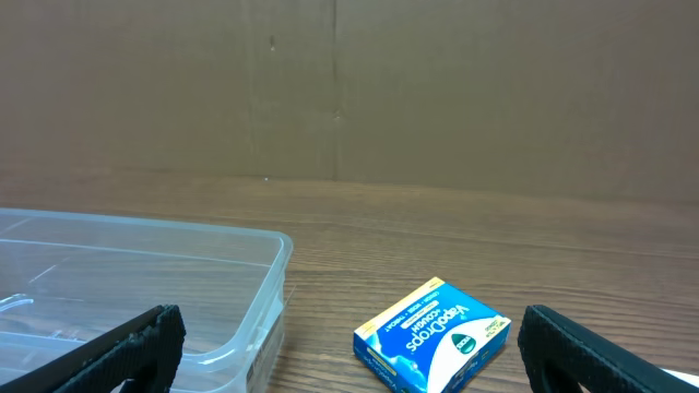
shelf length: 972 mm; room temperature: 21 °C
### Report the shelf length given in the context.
972 mm

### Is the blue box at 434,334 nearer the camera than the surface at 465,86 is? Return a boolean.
True

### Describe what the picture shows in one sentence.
A small blue, white and yellow box of VapoDrops lies on a wooden surface between two black gripper fingers, with a clear plastic container on the left and a plain brown panel behind.

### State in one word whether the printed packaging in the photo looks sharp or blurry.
Sharp

